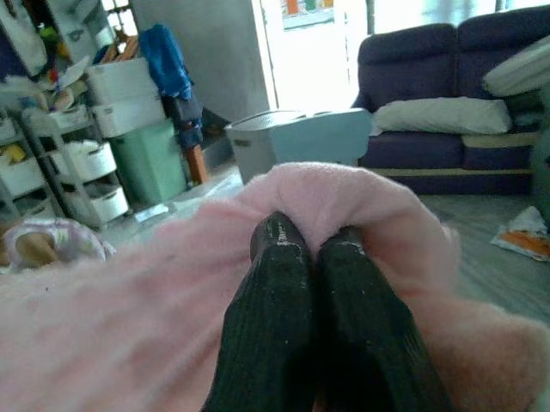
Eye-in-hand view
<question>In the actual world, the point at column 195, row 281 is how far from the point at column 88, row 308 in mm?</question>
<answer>46 mm.</answer>
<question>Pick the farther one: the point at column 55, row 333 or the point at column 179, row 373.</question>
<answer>The point at column 55, row 333.</answer>
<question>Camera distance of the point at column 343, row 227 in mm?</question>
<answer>92 mm.</answer>
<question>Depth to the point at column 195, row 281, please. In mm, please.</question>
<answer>113 mm.</answer>
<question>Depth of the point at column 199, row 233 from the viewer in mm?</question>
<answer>123 mm.</answer>
